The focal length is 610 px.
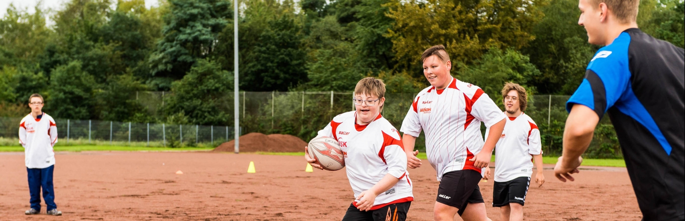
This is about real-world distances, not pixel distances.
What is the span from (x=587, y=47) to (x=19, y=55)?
172 feet

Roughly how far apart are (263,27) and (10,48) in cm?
2912

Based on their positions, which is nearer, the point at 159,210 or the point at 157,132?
the point at 159,210

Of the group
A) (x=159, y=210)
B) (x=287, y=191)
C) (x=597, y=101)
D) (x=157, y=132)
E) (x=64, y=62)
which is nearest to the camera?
(x=597, y=101)

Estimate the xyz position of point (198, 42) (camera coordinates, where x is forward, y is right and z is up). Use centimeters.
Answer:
(4897, -1158, 544)

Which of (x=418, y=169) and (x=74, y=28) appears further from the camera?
(x=74, y=28)

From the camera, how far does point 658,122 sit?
248cm

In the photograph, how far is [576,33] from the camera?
130 ft

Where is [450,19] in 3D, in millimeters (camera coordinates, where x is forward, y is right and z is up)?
(33562, 5955, 5047)

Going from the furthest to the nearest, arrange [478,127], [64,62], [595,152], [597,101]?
[64,62]
[595,152]
[478,127]
[597,101]

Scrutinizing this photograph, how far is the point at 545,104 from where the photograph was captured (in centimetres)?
3038

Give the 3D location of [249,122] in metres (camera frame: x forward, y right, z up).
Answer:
(38.66, -5.88, -0.73)

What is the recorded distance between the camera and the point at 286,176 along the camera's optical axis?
51.1ft

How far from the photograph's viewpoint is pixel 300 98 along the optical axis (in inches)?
1444

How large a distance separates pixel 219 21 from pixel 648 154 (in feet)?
158

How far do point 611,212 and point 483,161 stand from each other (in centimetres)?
581

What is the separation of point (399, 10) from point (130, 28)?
31.8 metres

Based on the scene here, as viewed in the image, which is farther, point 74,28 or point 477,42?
point 74,28

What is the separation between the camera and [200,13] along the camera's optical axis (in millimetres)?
48719

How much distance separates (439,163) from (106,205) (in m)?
6.67

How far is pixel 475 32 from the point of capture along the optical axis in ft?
113

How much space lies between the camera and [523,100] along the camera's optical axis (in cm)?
660

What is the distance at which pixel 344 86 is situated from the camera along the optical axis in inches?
1468
